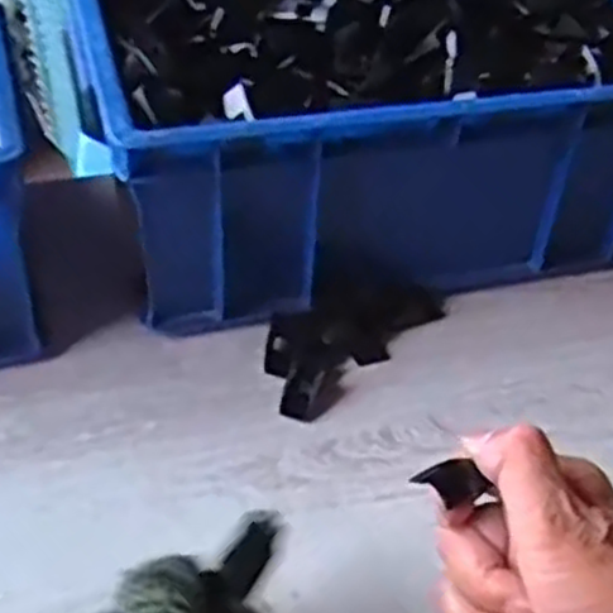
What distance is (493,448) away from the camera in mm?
343

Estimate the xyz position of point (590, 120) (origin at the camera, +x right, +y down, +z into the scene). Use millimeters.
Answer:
(151, -99, 490)

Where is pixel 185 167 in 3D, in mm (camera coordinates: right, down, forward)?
(-56, -65, 441)

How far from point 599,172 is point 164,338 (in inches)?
10.31

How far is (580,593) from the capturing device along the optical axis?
1.004 ft

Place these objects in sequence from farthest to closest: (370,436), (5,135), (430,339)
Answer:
(430,339) → (370,436) → (5,135)

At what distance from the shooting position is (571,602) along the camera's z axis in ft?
1.008

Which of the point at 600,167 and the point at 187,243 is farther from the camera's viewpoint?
the point at 600,167

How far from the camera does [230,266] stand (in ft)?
1.709

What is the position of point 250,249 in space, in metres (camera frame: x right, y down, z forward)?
(-0.030, -0.031, 0.513)

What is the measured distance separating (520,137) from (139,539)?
278 millimetres

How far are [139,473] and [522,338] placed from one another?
0.226 m

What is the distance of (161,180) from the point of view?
0.442m

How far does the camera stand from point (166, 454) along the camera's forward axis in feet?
1.481

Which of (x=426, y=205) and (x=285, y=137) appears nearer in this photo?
(x=285, y=137)

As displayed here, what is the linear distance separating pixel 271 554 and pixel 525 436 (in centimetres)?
10.7

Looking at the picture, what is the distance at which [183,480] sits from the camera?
440mm

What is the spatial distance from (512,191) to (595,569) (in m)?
0.263

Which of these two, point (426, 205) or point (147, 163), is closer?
point (147, 163)

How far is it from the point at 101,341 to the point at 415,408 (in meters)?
0.171

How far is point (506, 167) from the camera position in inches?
19.86

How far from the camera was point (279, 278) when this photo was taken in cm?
52.6

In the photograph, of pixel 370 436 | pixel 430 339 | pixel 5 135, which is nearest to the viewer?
pixel 5 135
